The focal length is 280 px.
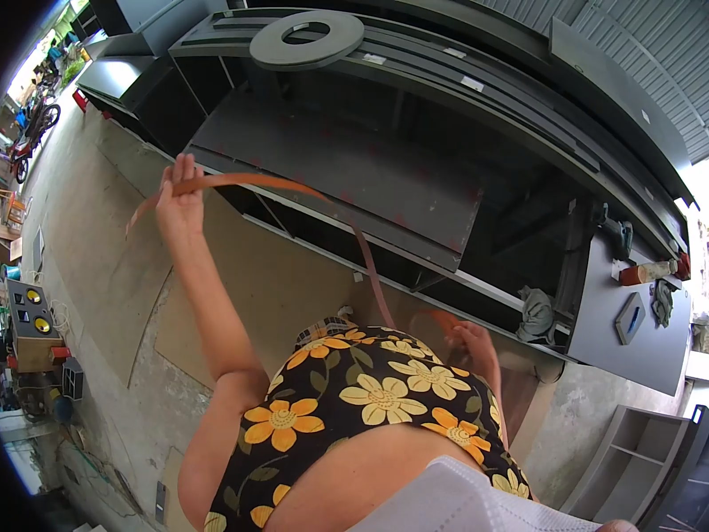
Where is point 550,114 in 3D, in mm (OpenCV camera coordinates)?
(540, -440, 540)

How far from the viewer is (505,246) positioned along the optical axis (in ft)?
4.086

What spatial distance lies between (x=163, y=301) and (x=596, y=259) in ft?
6.317

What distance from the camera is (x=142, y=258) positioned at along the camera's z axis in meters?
1.264

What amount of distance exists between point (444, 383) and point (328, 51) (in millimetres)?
755

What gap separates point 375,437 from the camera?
0.636 feet

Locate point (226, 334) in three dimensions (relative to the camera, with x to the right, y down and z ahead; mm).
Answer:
(-179, 93, 343)

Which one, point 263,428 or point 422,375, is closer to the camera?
point 263,428

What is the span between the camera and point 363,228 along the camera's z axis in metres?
0.719

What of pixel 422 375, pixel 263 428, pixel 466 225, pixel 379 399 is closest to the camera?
pixel 263 428

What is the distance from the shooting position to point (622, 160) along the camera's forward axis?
49.6cm

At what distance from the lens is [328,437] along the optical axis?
7.31 inches

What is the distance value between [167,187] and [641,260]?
117.9cm

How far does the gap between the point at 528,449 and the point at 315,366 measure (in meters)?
1.518

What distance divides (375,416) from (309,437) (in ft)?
0.197

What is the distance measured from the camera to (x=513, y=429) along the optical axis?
1.086 metres

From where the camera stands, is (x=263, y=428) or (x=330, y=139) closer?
(x=263, y=428)

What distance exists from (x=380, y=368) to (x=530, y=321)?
61.5 centimetres

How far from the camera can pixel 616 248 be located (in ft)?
1.697

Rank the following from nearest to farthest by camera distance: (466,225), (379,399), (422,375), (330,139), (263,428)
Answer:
(263,428) < (379,399) < (422,375) < (466,225) < (330,139)

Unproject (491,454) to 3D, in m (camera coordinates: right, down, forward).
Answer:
(0.128, 0.186, 0.196)

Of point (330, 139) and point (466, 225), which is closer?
point (466, 225)

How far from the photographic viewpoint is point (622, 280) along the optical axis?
19.77 inches
